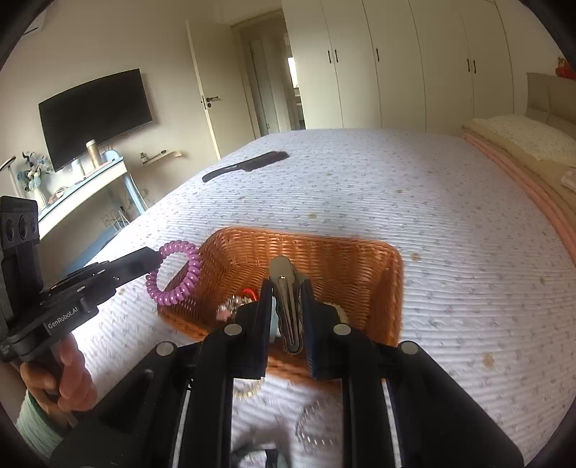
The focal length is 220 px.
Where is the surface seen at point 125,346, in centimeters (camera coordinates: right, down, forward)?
(-26.2, 18.4, 25.4)

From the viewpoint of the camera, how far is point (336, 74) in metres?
1.517

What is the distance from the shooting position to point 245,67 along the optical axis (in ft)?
7.721

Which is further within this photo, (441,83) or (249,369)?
(441,83)

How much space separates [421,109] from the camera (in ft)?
4.624

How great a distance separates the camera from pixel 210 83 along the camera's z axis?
1872 millimetres

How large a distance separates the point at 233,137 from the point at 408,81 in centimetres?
198.7

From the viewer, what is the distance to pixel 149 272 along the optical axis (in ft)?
0.488

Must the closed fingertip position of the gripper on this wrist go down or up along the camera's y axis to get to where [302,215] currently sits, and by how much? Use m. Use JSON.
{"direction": "up", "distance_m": 0.077}

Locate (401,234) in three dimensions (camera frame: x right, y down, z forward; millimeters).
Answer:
(212, 1, 375)

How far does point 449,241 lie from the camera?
333 millimetres

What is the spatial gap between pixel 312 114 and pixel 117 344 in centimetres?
210.7

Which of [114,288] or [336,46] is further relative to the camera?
[336,46]

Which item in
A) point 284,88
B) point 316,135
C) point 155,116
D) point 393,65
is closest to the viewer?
point 316,135

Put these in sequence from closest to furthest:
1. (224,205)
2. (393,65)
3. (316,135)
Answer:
1. (224,205)
2. (316,135)
3. (393,65)

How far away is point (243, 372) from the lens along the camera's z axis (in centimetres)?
6.5

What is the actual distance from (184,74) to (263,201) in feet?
6.827

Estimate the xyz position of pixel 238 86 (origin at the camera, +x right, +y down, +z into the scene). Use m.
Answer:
(-0.612, -1.879, 2.325)

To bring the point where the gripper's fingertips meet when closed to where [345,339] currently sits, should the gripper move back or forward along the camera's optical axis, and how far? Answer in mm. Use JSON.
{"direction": "back", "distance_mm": 56}

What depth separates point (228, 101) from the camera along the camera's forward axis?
220.5 cm

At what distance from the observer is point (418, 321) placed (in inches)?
9.24

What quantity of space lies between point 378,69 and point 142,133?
6.793 feet

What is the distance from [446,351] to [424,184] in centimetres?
46.9

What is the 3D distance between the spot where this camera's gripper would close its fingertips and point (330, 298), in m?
0.171

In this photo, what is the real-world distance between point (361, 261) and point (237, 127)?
2.654m

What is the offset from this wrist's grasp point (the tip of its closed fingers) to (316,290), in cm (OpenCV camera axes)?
(3.9, 4.1, 16.7)

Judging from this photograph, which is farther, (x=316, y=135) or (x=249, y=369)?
(x=316, y=135)
